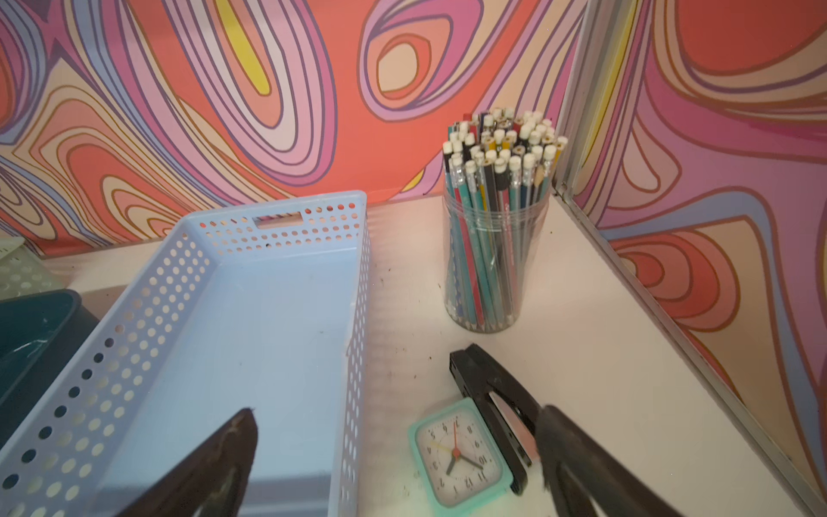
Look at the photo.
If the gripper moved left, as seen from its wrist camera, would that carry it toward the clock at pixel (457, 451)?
no

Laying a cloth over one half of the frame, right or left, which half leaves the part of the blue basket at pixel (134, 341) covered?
left

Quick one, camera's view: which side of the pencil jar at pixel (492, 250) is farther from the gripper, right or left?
right

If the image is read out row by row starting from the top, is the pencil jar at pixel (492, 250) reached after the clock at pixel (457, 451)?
no

